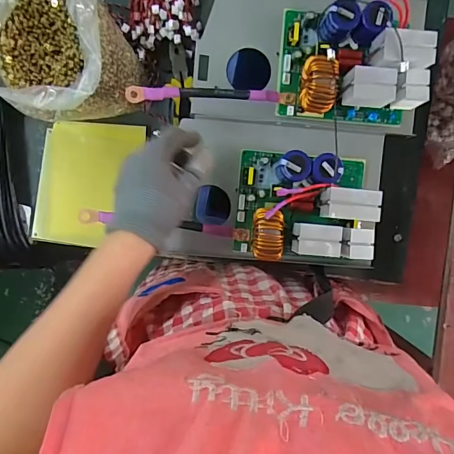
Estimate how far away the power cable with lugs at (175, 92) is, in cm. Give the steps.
Edge pixels: (124, 94), (295, 95)
Physical size ≈ 19.5 cm
Apparent size = √((295 − 124)² + (95 − 94)²) = 171 px
Focal length ≈ 400 px
Distance = focal length × physical size ÷ apparent size = 400 × 19.5 ÷ 171 = 45.6 cm
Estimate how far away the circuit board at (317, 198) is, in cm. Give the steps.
Edge pixels: (237, 205), (381, 205)
Physical size ≈ 16.2 cm
Apparent size = 381 − 237 = 144 px
Distance = focal length × physical size ÷ apparent size = 400 × 16.2 ÷ 144 = 45.0 cm
